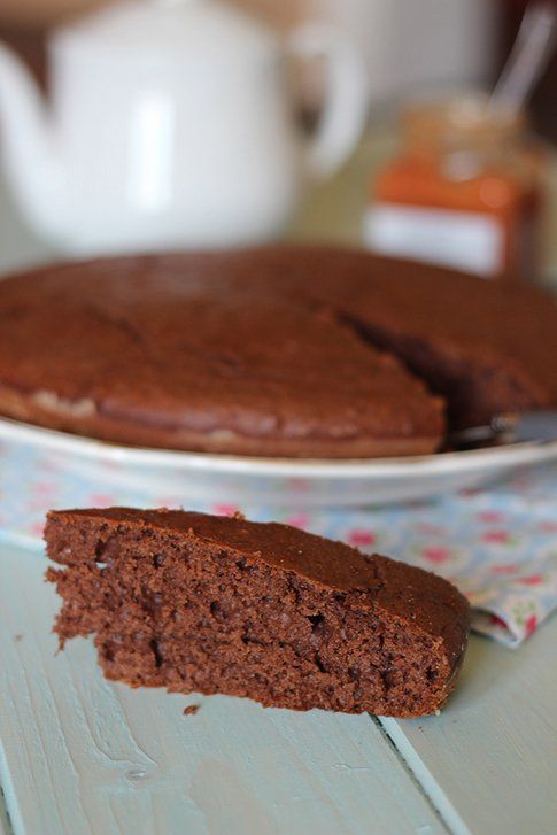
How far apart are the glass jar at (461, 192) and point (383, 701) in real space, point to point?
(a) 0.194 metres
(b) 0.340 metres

(b)

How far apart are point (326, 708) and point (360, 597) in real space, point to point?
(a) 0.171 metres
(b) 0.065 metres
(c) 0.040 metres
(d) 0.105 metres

(c)

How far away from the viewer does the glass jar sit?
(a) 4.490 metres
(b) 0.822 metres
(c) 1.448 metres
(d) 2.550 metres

(b)

